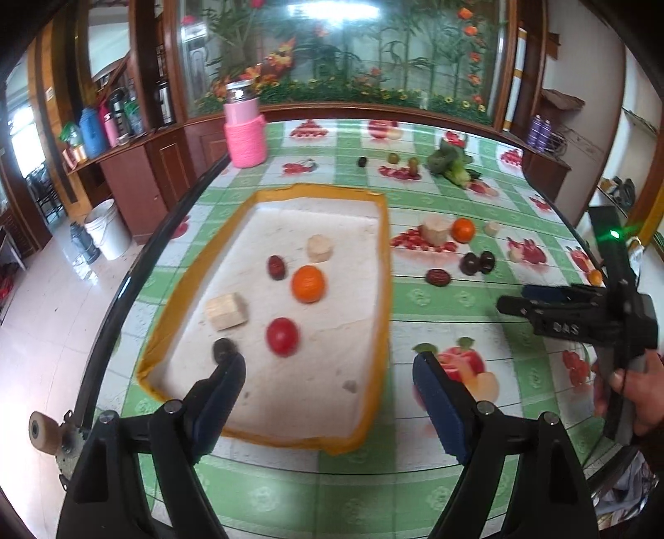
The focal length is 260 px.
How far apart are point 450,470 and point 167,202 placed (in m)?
1.68

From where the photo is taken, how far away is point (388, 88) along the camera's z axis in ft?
3.30

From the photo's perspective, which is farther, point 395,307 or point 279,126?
point 279,126

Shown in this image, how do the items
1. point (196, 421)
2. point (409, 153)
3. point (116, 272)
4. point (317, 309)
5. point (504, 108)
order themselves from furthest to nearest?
point (116, 272)
point (504, 108)
point (409, 153)
point (317, 309)
point (196, 421)

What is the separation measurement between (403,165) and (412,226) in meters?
0.23

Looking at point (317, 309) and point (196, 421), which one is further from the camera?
point (317, 309)

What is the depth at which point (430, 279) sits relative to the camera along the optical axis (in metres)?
0.27

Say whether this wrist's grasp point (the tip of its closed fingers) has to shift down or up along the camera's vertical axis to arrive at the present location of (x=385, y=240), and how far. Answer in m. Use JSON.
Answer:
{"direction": "up", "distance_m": 0.082}

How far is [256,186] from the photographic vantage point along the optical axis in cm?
41.2

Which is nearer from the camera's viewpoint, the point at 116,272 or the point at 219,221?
the point at 219,221

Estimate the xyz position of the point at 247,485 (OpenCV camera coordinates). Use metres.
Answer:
(-0.060, 0.151, 0.141)

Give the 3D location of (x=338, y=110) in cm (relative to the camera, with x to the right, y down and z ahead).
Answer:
(5.1, -85.1, 102.5)

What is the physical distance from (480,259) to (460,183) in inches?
9.14

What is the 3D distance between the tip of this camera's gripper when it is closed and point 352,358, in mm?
88

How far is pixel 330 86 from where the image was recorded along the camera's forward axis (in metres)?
1.02

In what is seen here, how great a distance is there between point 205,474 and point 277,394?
0.315 ft

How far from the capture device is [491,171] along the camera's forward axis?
51.7cm

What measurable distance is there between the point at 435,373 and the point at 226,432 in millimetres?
132

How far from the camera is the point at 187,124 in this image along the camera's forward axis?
40.19 inches

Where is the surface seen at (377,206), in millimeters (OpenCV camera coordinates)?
(65, -105, 321)

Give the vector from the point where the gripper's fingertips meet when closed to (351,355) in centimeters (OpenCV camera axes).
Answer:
(2.1, 2.5, 8.3)

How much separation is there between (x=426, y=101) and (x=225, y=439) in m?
1.54

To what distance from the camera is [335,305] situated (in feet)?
0.82

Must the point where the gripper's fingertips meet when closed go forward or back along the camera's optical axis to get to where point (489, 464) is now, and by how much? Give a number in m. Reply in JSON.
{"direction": "back", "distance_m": 0.084}

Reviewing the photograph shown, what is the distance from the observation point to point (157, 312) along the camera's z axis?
24.1cm

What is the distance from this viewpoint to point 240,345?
0.720 ft

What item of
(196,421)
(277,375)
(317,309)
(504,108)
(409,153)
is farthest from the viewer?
(504,108)
